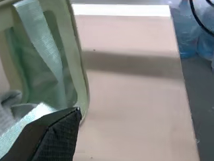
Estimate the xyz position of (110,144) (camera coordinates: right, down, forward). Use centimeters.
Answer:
(0.4, 6.8, 27.4)

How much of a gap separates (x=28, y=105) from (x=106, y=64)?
19.6cm

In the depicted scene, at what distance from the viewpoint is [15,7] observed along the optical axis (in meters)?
0.212

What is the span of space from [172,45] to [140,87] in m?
0.151

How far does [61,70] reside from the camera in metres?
0.259

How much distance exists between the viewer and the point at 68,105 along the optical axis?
289 millimetres

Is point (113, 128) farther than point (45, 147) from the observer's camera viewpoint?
Yes

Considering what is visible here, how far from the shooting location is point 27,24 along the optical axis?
0.222m

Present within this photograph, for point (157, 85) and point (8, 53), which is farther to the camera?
point (157, 85)

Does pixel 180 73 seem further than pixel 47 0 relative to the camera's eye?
Yes

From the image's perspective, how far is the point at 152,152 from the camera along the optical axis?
26.0 cm

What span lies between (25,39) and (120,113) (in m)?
0.139

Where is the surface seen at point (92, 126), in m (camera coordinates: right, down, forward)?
(-0.017, 0.053, 0.303)

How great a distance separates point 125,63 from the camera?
0.427 m

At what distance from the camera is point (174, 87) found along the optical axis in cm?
36.1

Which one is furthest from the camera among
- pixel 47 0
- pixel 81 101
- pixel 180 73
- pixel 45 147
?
pixel 180 73

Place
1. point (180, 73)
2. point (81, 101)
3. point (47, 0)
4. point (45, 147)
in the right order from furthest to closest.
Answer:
point (180, 73)
point (81, 101)
point (47, 0)
point (45, 147)

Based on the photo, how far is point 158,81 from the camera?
1.230 ft

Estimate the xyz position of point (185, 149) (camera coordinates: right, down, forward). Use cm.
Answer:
(8.1, 7.2, 25.8)

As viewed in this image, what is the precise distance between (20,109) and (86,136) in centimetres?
7.7

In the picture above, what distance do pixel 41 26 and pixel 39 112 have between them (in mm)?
74

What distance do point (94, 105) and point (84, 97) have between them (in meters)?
0.032

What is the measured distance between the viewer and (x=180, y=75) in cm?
38.4
